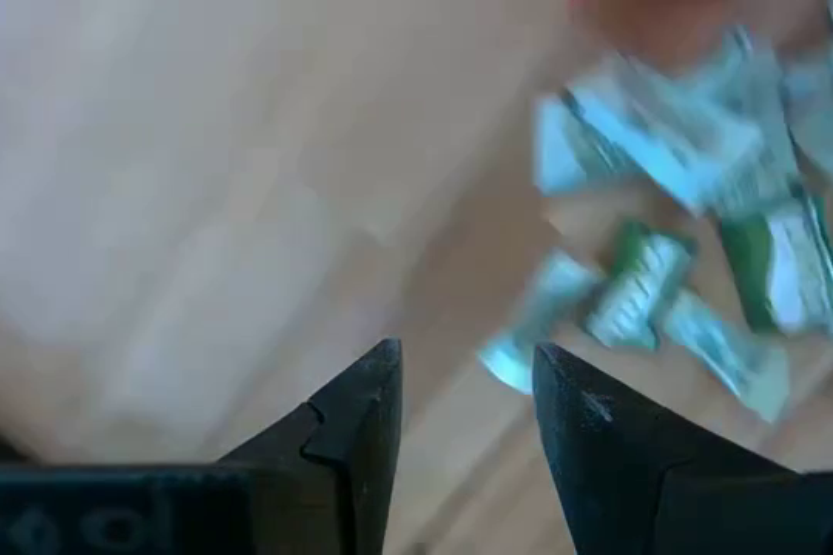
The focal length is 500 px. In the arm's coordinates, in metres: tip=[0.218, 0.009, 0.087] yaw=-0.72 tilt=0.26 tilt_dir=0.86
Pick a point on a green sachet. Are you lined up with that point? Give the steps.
Green sachet: pixel (790, 282)
Spot straight below the gripper: (456, 307)
Offset right in the picture ≈ 0.131 m
Offset up in the picture ≈ 0.010 m
Picture right, in the arm's axes = (cos(yaw), sin(yaw)) = (cos(-0.72), sin(-0.72)) = (0.752, -0.659)
Picture up, in the arm's axes = (-sin(yaw), cos(yaw)) = (0.659, 0.752)
Move = offset right · picture right + offset up · picture up = 0.131 · (0.752, -0.659) + 0.010 · (0.659, 0.752) = (0.105, -0.079) m
Target = tip + move = (0.218, 0.009) + (0.105, -0.079) = (0.323, -0.070) m
Length of the move = √(0.105² + (-0.079)²) = 0.131 m
Lined up (within 0.02 m)? 0.131 ≥ 0.02, so no
